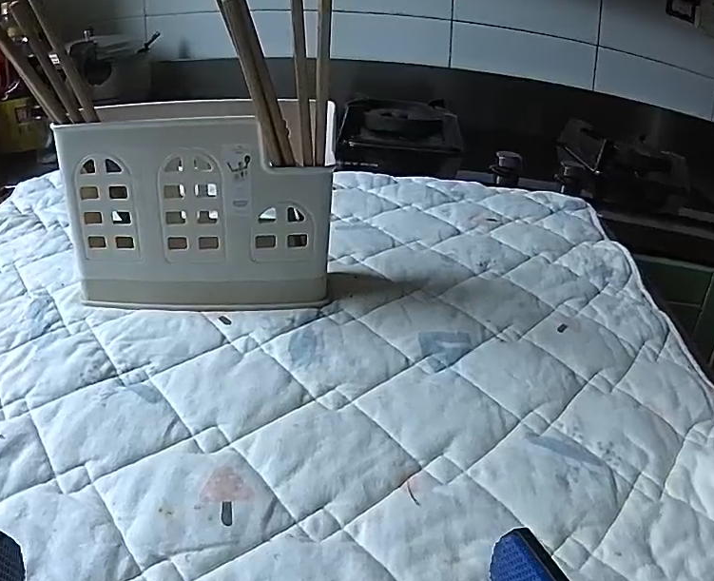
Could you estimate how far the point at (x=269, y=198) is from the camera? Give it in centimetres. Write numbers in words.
thirty-nine centimetres

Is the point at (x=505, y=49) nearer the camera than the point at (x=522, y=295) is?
nope

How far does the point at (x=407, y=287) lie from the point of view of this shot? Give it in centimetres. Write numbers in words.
forty-seven centimetres

